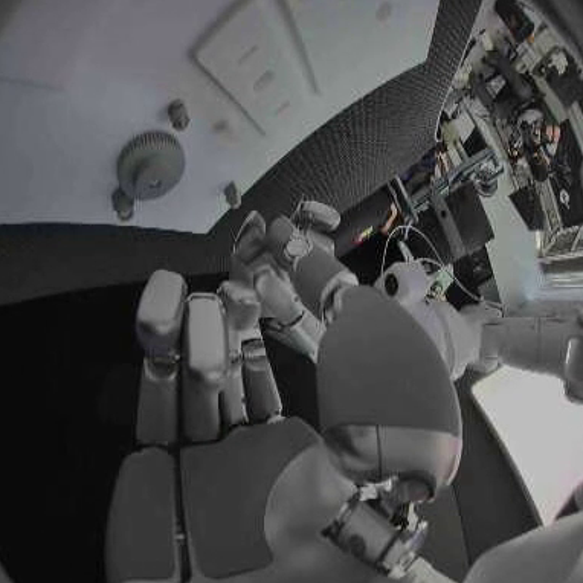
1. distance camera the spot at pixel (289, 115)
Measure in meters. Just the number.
0.188
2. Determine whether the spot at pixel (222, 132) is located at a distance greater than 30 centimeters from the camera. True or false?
false
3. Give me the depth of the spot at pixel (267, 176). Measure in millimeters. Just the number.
281
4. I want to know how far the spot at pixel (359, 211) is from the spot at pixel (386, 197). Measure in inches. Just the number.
7.7
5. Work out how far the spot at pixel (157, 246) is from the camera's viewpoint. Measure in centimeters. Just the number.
26.4
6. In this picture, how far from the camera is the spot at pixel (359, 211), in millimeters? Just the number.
1182
